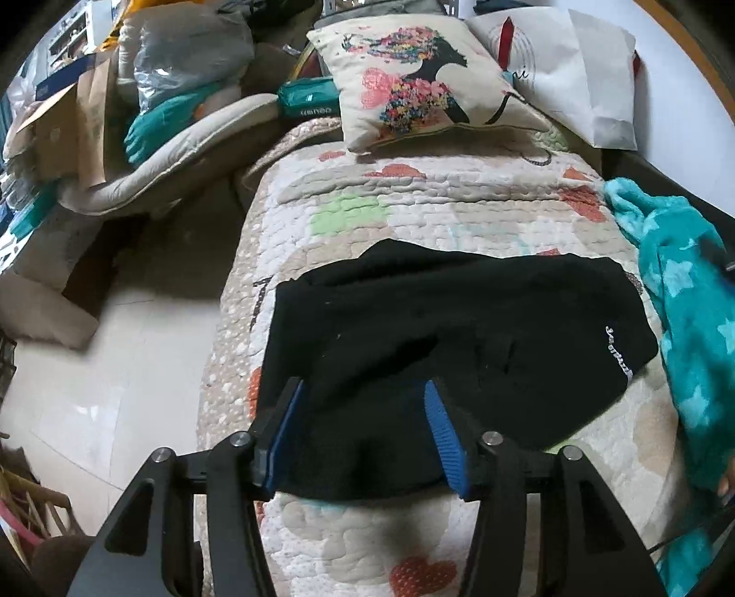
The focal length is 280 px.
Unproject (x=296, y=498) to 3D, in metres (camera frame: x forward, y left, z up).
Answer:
(0.162, 0.050, -0.137)

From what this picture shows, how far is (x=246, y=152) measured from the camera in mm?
462

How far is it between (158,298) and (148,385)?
308mm

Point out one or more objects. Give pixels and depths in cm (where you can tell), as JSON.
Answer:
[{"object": "fuzzy teal blanket", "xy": [689, 322]}, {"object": "heart-patterned quilt", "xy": [414, 211], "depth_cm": 33.3}]

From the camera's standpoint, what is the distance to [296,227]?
32.5 centimetres

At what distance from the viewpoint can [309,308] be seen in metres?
0.203

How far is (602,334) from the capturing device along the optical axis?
195 millimetres

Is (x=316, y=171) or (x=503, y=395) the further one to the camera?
(x=316, y=171)

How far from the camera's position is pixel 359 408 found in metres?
0.175

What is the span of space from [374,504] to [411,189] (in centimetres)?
35.1

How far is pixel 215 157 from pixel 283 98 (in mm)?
185

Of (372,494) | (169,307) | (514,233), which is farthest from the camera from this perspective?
(169,307)

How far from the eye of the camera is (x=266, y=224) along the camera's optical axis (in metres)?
0.344

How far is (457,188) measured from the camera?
0.341 meters

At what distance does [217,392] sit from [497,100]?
1.895 feet

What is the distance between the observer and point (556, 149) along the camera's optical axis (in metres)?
0.452

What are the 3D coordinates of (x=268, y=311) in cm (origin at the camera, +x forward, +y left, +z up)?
(26.2, 9.4, -0.5)

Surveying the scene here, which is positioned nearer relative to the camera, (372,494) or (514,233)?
(372,494)
